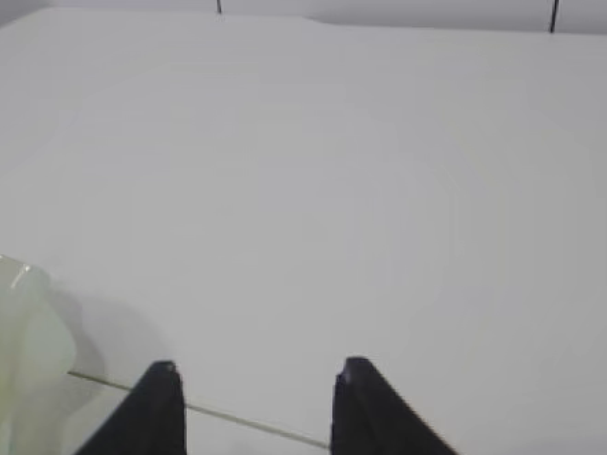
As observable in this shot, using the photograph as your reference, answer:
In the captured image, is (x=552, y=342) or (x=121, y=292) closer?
(x=552, y=342)

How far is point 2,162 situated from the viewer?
1.885 ft

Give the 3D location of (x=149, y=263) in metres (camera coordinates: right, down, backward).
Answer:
(-0.102, 0.024, -0.439)

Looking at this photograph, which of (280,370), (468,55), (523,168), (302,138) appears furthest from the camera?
(468,55)

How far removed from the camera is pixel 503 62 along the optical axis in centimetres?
67.1

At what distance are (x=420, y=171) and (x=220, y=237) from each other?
0.163m

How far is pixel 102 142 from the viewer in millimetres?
593

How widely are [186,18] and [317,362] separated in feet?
2.120

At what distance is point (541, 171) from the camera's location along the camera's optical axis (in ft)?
1.646

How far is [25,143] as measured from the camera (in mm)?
603

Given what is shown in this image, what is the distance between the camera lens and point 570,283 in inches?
15.67

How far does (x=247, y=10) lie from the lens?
86.5 centimetres

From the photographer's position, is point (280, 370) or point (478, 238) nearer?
point (280, 370)

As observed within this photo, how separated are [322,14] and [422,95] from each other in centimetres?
26.3

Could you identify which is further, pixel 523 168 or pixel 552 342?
pixel 523 168

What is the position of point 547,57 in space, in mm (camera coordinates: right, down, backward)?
(234, -164, -675)

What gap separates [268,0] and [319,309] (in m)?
0.566

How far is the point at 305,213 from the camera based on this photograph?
0.477 meters

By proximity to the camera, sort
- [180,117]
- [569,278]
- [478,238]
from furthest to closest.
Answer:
[180,117] → [478,238] → [569,278]

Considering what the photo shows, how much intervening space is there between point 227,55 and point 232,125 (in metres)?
0.179

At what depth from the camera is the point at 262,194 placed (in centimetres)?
50.2

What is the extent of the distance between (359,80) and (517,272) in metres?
0.317

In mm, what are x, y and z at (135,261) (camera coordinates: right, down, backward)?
(-112, 23, -442)
